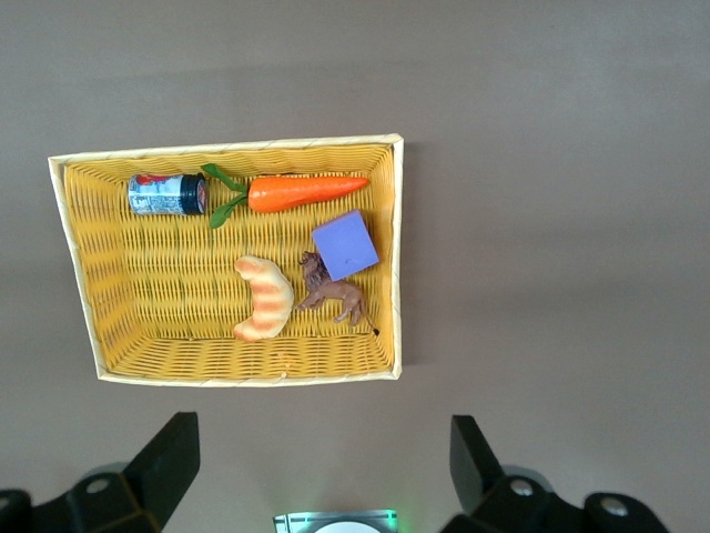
Q1. Distance from camera to the yellow tray seen at (227, 376): does it exceed 20 centimetres? Return a boolean.
A1. True

Q2. So how far is the tape seen at (466, 87) from the spot at pixel (649, 171)? (Unit: centimeters) Use a full sentence.
A2. This photo doesn't show any tape.

Q3. What is the Euclidean distance between the spot at pixel (433, 126) and the spot at pixel (29, 36)? (Unit: centimeters) Use a full sentence.
A3. As the crow flies, the spot at pixel (433, 126) to the spot at pixel (29, 36) is 48.5 centimetres.

